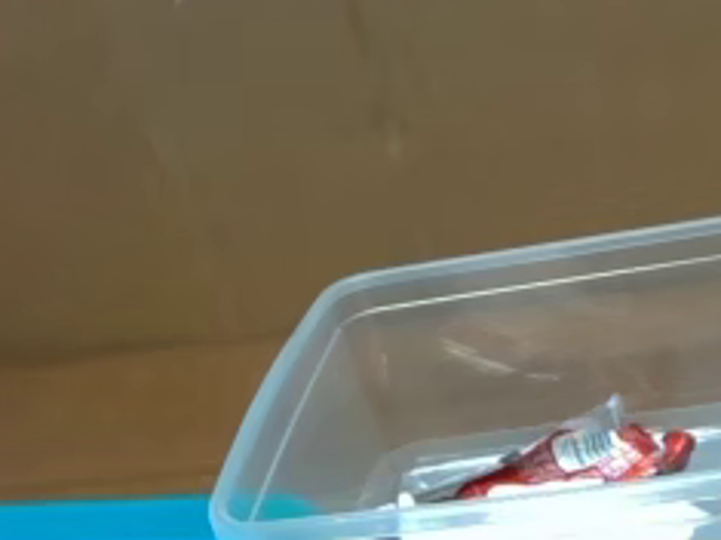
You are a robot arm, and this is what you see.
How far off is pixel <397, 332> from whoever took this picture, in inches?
17.2

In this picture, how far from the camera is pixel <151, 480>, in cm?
54.3

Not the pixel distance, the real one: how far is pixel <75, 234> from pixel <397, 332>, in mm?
332

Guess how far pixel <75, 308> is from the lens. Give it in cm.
72.2

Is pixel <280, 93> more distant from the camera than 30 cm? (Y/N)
Y.

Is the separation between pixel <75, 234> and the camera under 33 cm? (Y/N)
N.

